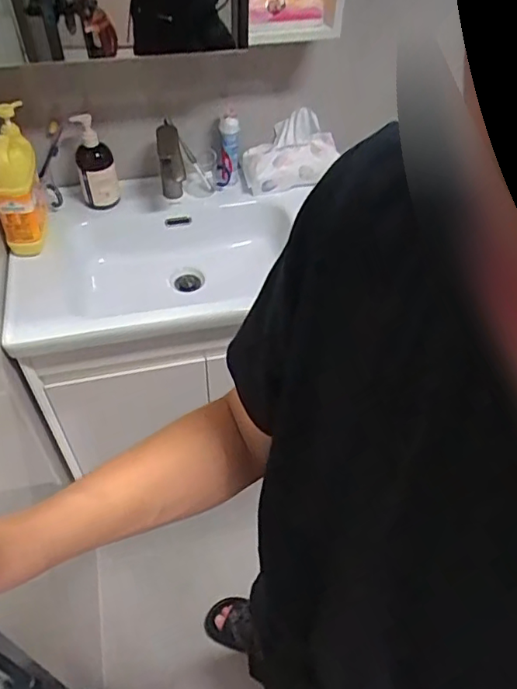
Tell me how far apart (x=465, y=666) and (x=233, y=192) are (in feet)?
3.595

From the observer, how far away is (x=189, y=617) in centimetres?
144.5

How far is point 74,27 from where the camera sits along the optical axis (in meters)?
2.253

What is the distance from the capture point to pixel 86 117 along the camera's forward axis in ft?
3.537

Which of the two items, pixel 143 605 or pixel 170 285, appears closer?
pixel 170 285

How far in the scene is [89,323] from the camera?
98.9 cm

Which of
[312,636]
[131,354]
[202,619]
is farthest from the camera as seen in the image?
[202,619]

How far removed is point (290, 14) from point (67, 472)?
3.663ft

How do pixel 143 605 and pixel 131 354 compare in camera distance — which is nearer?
pixel 131 354

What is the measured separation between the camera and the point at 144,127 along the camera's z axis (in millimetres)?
1191

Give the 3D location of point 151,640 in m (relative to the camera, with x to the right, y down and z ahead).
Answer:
(-0.271, 0.751, 1.401)

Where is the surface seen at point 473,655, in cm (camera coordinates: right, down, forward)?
(14.0, 20.1, 35.8)

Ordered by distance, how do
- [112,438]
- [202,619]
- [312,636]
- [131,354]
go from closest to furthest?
[312,636] → [131,354] → [112,438] → [202,619]

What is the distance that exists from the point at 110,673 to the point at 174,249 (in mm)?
1035

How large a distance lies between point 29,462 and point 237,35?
5.136 ft

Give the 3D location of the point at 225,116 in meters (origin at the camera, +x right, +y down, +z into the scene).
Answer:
(-0.069, -0.478, 1.159)

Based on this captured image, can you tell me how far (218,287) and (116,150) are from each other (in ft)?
1.178

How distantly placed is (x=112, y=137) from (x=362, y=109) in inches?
22.78

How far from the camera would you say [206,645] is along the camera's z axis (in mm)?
1455

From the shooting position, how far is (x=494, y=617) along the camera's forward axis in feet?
1.191

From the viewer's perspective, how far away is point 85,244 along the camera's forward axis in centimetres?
116.3

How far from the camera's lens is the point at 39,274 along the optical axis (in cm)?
109.9

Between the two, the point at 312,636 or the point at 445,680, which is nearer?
the point at 445,680
